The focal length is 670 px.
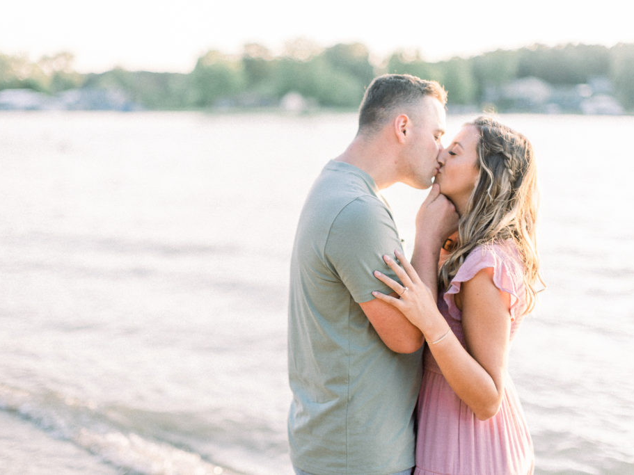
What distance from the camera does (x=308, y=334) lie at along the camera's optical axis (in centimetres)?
246

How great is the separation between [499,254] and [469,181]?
1.15 ft

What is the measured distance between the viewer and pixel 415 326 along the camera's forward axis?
7.67ft

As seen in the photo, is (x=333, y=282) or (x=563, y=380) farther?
(x=563, y=380)

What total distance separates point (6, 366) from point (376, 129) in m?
5.97

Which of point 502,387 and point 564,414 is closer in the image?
point 502,387

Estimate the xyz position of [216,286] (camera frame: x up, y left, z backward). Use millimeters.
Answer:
(-847, 1719, -11519)

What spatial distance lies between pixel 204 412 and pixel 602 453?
3556 mm

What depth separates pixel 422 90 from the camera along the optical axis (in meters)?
2.70

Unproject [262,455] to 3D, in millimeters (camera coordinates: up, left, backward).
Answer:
(-1807, 450, -5577)

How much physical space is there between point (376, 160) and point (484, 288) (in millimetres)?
649

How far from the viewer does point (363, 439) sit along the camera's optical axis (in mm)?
2379

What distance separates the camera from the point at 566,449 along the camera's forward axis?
5.90 m

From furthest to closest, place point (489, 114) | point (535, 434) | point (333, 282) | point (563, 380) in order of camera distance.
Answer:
1. point (563, 380)
2. point (535, 434)
3. point (489, 114)
4. point (333, 282)

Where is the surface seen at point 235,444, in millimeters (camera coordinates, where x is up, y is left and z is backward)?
(-1772, 696, -5742)

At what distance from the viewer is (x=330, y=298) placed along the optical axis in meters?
2.37

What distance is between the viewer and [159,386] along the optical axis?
689 cm

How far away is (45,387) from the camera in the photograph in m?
6.59

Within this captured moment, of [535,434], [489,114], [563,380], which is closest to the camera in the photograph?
[489,114]

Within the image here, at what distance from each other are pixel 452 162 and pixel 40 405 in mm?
4956

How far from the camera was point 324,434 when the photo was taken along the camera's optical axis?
2.44 metres

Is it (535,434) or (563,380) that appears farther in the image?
(563,380)

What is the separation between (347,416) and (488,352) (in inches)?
21.3
